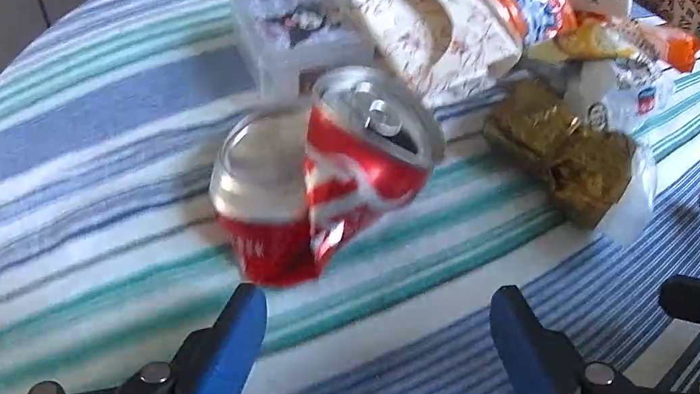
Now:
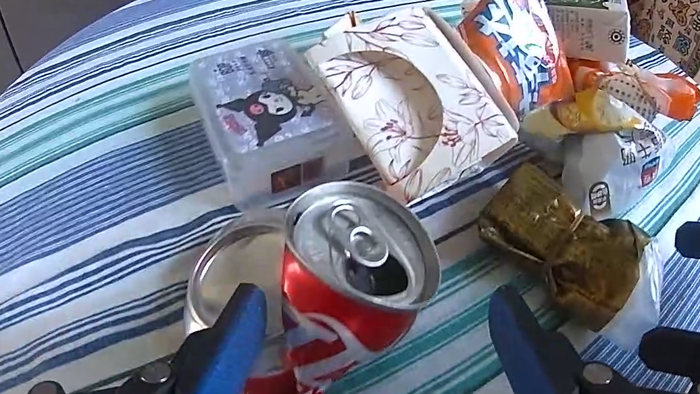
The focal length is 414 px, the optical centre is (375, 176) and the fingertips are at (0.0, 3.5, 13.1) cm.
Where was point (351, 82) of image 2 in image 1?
[374, 2]
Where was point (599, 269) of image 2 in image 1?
[594, 165]
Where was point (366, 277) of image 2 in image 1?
[381, 139]
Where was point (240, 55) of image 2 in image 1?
out of view
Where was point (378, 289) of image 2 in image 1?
[390, 143]
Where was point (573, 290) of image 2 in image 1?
[571, 188]
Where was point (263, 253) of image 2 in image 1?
[289, 130]
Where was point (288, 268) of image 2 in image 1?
[313, 121]
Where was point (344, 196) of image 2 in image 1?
[365, 74]
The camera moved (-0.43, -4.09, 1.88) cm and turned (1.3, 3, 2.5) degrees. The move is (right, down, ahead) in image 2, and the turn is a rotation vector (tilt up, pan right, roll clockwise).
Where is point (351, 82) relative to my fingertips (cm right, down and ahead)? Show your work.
In image 1: (374, 2)
Lens distortion: too large to triangulate
Depth by eye ≈ 17.2 cm
Right of the camera = (x - centre x) × depth / focal length = (351 - 375) × 17.2 / 414 = -1.0 cm
Down from the camera = (y - centre y) × depth / focal length = (82 - 176) × 17.2 / 414 = -3.9 cm
From the fingertips = (right, down, depth) - fingertips = (-1.0, -3.9, 17.2) - (0.0, 3.5, 13.1) = (-1.0, -7.4, 4.1) cm
Between the fingers? no
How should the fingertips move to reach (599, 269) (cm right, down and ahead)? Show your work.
In image 1: (594, 165)
Lens distortion: too large to triangulate
Depth by eye ≈ 14.3 cm
Right of the camera ≈ 8.8 cm
Down from the camera ≈ 3.6 cm
From the fingertips = (right, down, depth) - fingertips = (8.8, 3.6, 14.3) - (0.0, 3.5, 13.1) = (8.8, 0.1, 1.2) cm
Between the fingers? no
